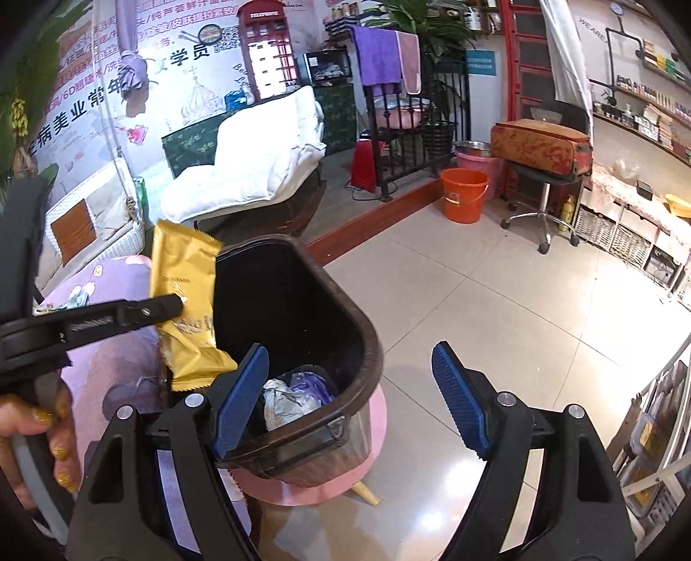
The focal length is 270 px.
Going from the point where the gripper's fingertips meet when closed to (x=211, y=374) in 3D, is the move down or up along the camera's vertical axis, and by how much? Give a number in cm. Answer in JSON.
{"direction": "down", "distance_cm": 4.1}

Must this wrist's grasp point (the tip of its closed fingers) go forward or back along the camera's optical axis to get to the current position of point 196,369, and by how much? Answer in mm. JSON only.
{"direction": "forward", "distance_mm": 47}

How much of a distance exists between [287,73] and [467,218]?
233.8 centimetres

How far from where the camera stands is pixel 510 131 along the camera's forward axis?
969 mm

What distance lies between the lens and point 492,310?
0.940 meters

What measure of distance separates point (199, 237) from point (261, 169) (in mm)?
1108

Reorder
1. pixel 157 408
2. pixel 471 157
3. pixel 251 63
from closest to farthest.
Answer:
pixel 157 408 < pixel 471 157 < pixel 251 63

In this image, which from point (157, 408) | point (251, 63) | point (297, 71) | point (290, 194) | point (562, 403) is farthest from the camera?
point (297, 71)

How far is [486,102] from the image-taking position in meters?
1.444

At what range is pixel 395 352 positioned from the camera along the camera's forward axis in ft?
2.899

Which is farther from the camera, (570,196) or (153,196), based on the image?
(153,196)

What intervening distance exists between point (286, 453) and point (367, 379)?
0.268 feet

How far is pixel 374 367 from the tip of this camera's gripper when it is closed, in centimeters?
7.4

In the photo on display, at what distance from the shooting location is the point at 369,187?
156.7cm

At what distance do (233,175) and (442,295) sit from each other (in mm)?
1170

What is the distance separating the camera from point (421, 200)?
1581mm

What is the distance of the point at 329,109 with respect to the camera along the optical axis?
2.234 m

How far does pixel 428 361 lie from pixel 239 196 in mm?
1004

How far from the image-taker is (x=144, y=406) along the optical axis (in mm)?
155

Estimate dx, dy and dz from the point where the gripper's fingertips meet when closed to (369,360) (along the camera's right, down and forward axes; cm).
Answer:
(1.3, 2.5, 6.9)

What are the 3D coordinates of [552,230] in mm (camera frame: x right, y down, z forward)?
(1228, -302, 1258)

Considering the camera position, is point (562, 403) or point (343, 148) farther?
point (343, 148)

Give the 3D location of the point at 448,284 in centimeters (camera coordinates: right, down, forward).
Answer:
(41.9, 1.8, 108.5)

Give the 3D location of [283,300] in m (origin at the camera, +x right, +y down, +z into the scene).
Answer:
(-0.109, 0.035, 0.425)

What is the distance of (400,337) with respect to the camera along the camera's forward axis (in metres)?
0.927

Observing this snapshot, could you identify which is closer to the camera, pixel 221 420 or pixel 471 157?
pixel 221 420

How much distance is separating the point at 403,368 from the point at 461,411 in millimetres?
801
